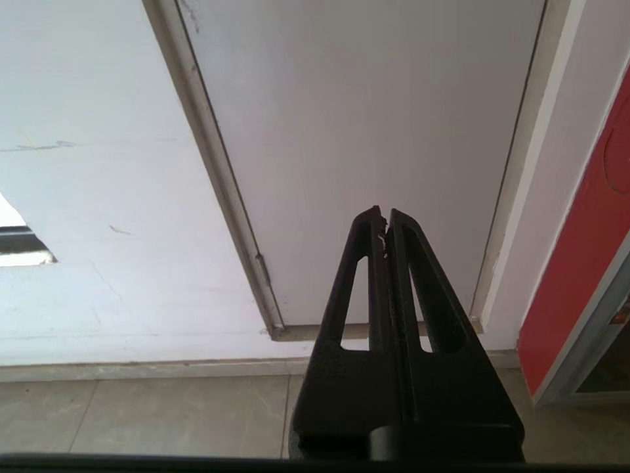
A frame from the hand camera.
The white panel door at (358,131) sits 73 centimeters from the camera.
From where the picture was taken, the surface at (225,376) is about 131 centimeters away.
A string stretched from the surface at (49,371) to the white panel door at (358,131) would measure 124 centimeters.
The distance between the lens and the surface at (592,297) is 71 centimeters.
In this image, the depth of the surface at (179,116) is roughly 70 centimeters.
